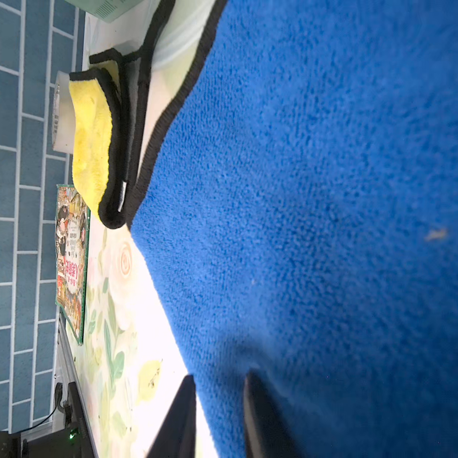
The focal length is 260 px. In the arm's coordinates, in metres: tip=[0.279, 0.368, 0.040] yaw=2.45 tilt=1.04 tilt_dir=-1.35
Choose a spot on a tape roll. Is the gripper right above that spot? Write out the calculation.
Tape roll: pixel (61, 115)
Spot straight below the gripper: (217, 383)
Gap right in the image ≈ -0.290 m
Gap up in the image ≈ 0.216 m
Image right, in the arm's axes = (cos(yaw), sin(yaw)) = (cos(2.45), sin(2.45)) = (-0.770, 0.638)
Image up, in the arm's axes = (-sin(yaw), cos(yaw)) = (-0.638, -0.770)
Move = gap right × image right + gap up × image up = -0.290 × (-0.770, 0.638) + 0.216 × (-0.638, -0.770) = (0.085, -0.351) m
New position = tip + move = (0.279, 0.368) + (0.085, -0.351) = (0.364, 0.017) m
Length of the move = √(0.085² + (-0.351)²) = 0.361 m
Lined up (within 0.02 m)? 0.361 ≥ 0.02, so no
